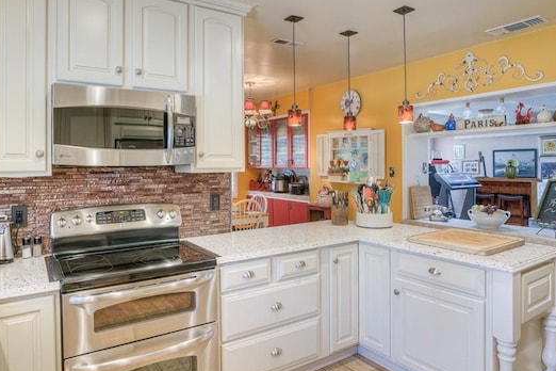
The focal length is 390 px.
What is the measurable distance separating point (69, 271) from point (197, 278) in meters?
0.58

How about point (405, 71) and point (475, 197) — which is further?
point (475, 197)

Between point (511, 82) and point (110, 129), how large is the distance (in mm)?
3173

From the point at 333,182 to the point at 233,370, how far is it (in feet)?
11.0

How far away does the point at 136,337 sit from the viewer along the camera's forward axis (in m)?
1.83

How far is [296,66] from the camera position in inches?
169

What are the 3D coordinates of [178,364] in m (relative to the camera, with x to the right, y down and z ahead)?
(-0.50, 0.90, 1.96)

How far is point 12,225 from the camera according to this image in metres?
2.13

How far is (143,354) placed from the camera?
1822 millimetres

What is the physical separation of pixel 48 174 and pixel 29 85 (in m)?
0.45

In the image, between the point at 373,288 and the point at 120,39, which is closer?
the point at 120,39

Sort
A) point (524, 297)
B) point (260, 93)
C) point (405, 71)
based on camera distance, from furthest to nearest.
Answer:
point (260, 93) → point (405, 71) → point (524, 297)

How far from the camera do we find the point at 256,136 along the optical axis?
6991 mm

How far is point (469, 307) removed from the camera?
2040 mm

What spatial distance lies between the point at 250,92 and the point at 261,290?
13.8ft

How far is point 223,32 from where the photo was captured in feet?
8.25

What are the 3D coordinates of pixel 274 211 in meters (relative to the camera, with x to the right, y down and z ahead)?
(-0.06, 0.42, 6.23)

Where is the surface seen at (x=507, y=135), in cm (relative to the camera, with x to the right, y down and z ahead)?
(422, -91, 704)

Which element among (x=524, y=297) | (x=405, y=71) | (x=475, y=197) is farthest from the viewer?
(x=475, y=197)

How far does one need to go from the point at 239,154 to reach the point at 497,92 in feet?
7.78

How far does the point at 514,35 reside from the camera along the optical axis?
3182 mm

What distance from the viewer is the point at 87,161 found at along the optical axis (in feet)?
6.62

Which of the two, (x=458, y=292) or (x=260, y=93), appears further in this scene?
(x=260, y=93)
